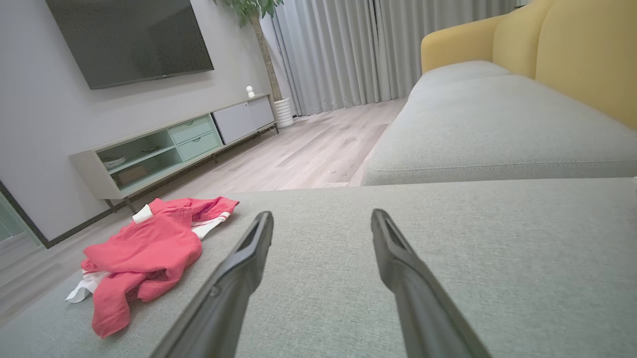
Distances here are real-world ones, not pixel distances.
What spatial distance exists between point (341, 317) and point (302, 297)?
0.148ft

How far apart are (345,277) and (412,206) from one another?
0.146m

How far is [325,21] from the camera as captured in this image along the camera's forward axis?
10.474ft

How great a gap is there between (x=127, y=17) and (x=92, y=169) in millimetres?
1255

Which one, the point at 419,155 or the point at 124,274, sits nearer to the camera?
the point at 124,274

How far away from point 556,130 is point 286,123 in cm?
308.9

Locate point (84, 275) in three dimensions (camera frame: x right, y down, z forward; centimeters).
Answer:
(-36.0, 11.7, 36.2)

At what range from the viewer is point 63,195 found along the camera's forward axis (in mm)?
1629

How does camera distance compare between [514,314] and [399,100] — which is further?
[399,100]

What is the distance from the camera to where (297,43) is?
135.62 inches

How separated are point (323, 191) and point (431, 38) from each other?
8.390 feet

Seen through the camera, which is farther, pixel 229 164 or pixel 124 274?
pixel 229 164

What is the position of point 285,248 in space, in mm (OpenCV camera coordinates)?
(-42, 61, 305)

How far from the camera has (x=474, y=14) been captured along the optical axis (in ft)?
8.448

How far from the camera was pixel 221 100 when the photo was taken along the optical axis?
2724mm

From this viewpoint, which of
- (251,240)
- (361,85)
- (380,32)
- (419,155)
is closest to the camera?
(251,240)

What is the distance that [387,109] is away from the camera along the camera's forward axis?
2.798 m

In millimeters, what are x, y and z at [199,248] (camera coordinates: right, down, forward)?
(-168, 70, 343)

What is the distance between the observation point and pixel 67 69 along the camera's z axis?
160.8cm

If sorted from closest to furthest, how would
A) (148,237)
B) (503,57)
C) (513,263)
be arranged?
1. (513,263)
2. (148,237)
3. (503,57)

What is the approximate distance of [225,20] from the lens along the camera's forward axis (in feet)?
9.018

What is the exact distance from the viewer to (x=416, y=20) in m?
2.809

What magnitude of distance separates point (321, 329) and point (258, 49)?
3.753m
